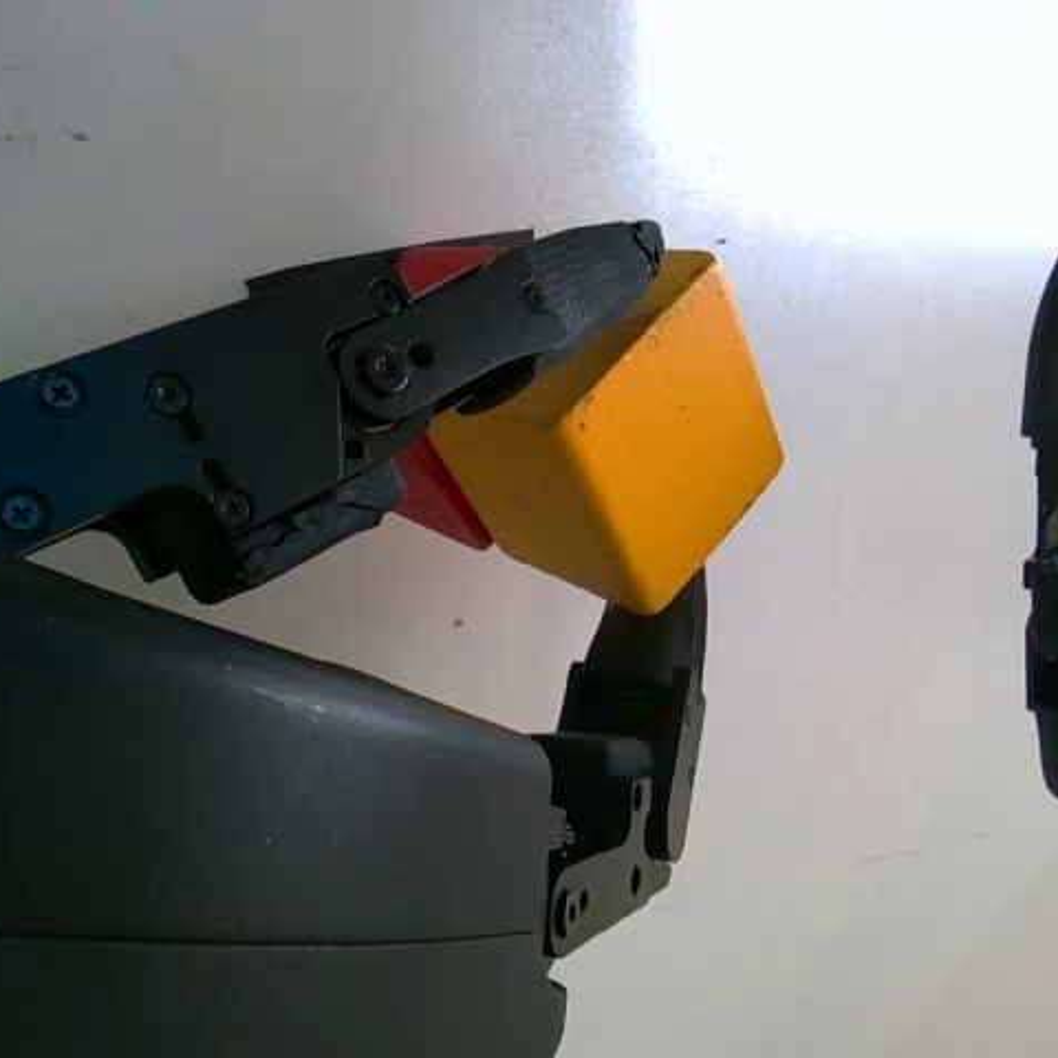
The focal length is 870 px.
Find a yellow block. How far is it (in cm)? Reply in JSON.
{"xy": [624, 463], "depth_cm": 13.6}
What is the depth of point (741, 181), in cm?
28.2
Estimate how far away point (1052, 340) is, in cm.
23.8
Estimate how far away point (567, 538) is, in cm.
15.1
